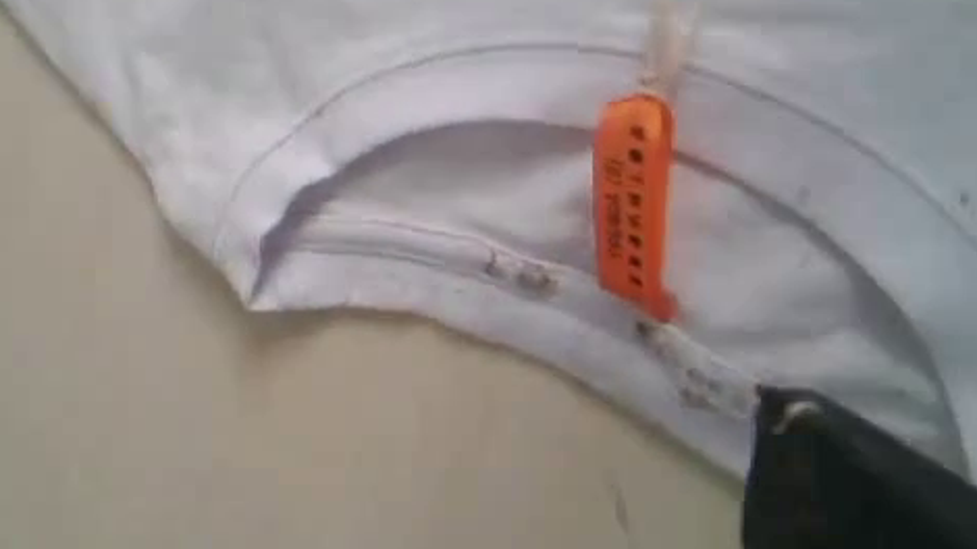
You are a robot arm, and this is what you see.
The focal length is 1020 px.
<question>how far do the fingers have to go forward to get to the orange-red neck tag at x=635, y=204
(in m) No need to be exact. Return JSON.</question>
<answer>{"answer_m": 0.10}</answer>
